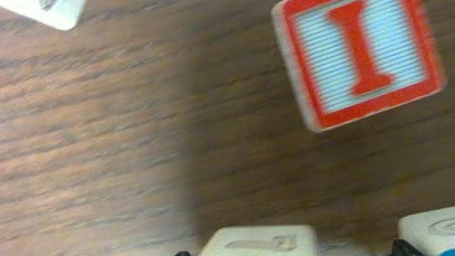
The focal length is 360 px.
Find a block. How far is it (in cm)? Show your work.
Pixel: (351, 30)
Edges: (289, 70), (426, 23)
Size in pixels = √((426 − 289)² + (70 − 23)²) = 145 px
Real size ≈ 3.1 cm
Distance = focal length × real size / size in pixels = 360 × 3.1 / 145 = 7.7 cm
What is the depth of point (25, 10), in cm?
9.2
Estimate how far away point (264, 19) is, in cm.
10.7
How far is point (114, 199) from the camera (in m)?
0.11
